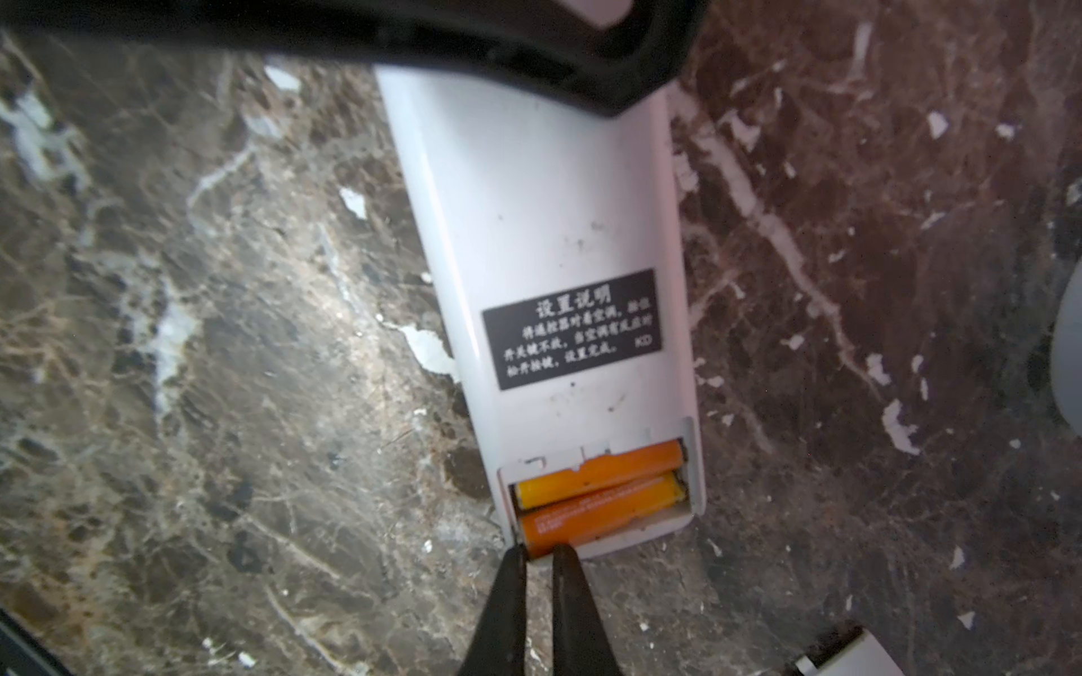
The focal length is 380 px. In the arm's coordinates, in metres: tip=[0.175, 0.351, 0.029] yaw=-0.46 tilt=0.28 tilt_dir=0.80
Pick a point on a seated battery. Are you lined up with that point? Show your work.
Seated battery: at (610, 470)
Where the gripper would land: (527, 522)
Error right in the image ≈ 0.019 m
Error up in the image ≈ 0.024 m
Image right, in the arm's axes = (cos(yaw), sin(yaw)) = (cos(-0.46), sin(-0.46)) = (0.896, -0.444)
Image up, in the arm's axes = (-sin(yaw), cos(yaw)) = (0.444, 0.896)
Move = error right · image right + error up · image up = 0.019 · (0.896, -0.444) + 0.024 · (0.444, 0.896) = (0.028, 0.013) m
Target = tip + move = (0.175, 0.351) + (0.028, 0.013) = (0.203, 0.364) m
Length of the move = √(0.028² + 0.013²) = 0.031 m
Lined up (within 0.02 m)? 0.031 ≥ 0.02, so no
